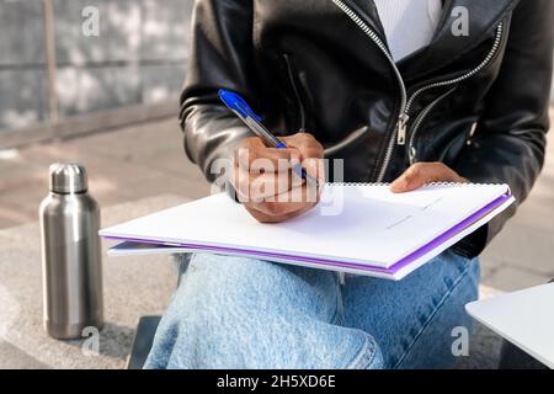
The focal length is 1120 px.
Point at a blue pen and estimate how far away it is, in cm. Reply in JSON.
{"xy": [257, 127], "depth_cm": 91.8}
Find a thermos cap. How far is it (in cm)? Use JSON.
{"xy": [68, 179], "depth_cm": 132.5}
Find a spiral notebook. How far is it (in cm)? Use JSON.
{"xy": [325, 228], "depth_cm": 88.6}
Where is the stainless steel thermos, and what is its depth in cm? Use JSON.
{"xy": [70, 255], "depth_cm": 133.2}
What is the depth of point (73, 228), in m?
1.34
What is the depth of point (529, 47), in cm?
115.0
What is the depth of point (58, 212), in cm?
132.7
